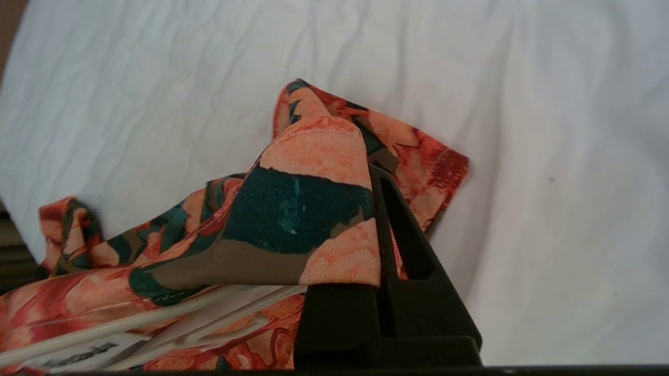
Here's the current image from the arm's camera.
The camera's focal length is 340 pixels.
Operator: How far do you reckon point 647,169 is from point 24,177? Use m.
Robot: Looks like 0.801 m.
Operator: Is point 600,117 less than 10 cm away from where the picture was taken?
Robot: No
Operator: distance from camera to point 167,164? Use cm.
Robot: 38.4 cm, roughly.
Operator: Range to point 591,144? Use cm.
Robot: Around 18.9 cm.
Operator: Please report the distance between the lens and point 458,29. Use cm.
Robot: Roughly 24.9 cm.
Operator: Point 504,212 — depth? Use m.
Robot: Roughly 0.211 m from the viewpoint.
